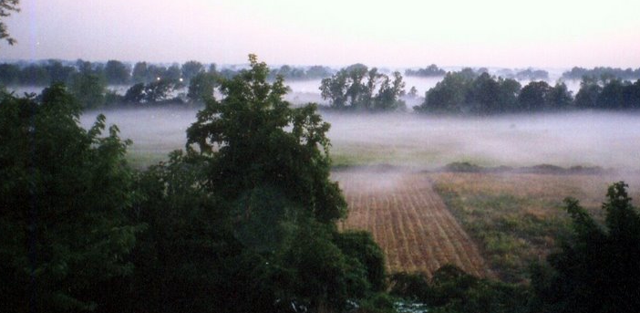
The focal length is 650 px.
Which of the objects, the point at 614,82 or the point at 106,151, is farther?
the point at 614,82

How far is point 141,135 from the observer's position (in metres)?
36.0

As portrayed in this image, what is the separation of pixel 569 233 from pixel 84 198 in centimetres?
1760

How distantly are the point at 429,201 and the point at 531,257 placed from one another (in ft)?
48.8

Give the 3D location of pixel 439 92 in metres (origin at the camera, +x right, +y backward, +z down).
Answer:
(12.71, -68.22, -6.76)

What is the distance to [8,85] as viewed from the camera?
64.6 ft

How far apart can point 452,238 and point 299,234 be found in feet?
51.7

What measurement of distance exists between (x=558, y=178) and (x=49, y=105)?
152 ft

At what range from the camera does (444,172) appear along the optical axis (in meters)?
58.9

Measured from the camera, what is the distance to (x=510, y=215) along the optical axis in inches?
1705

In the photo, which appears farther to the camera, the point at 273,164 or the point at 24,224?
the point at 273,164

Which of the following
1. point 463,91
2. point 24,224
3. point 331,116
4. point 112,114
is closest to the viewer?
point 24,224

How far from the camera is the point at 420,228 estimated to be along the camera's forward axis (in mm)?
42152

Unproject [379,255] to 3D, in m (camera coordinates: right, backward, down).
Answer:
(2.96, -31.89, 4.86)

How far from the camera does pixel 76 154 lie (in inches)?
604

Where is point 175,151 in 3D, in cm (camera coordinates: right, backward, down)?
(-625, -2854, -24)

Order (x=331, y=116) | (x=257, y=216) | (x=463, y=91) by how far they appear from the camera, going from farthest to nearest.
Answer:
1. (x=463, y=91)
2. (x=331, y=116)
3. (x=257, y=216)

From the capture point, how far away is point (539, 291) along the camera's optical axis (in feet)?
75.4

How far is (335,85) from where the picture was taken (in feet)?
176

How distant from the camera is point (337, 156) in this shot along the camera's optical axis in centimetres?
5700

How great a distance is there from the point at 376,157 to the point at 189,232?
116 feet

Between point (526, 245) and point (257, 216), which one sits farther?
point (526, 245)

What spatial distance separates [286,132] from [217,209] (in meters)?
4.27
